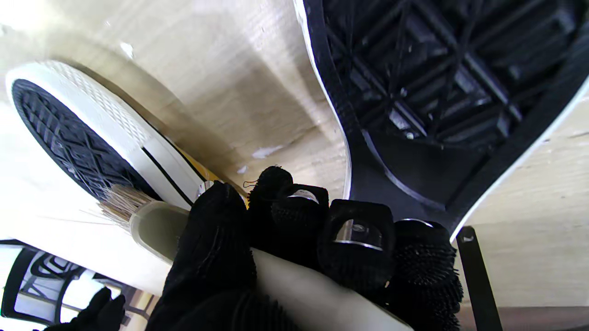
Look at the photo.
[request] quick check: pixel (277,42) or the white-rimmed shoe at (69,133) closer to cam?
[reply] pixel (277,42)
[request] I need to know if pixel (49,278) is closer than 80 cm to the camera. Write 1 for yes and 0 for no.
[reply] 0
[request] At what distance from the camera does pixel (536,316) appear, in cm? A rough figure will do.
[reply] 30
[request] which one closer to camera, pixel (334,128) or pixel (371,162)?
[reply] pixel (371,162)
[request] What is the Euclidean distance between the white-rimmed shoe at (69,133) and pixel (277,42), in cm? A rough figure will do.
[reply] 14
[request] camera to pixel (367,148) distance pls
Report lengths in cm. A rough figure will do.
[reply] 11
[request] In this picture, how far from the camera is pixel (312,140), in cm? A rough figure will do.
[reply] 18
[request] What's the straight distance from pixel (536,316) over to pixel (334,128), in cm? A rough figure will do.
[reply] 37
